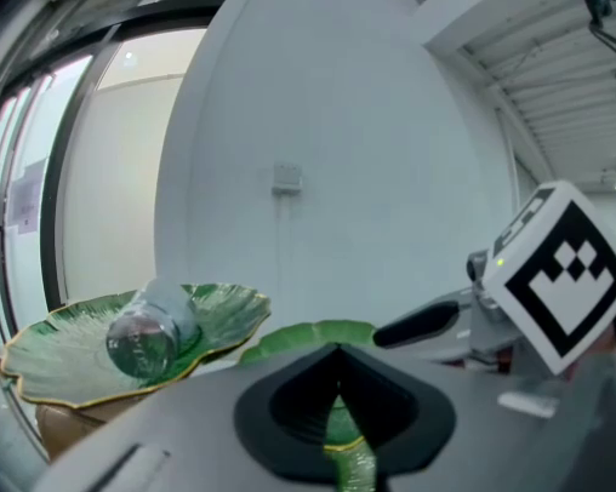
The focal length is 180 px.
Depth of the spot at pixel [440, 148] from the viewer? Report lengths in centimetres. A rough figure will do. About 70 centimetres.
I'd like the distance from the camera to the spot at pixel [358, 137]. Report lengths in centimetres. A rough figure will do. About 59 centimetres.
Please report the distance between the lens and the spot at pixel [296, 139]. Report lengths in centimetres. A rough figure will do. About 53 centimetres.
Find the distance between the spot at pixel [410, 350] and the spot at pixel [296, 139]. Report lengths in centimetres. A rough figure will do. About 60 centimetres.
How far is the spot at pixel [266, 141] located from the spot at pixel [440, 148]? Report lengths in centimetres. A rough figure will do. About 82 centimetres.
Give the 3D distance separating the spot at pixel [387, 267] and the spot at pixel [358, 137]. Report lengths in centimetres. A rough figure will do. About 49 centimetres.
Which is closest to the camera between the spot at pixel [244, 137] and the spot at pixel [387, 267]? The spot at pixel [244, 137].
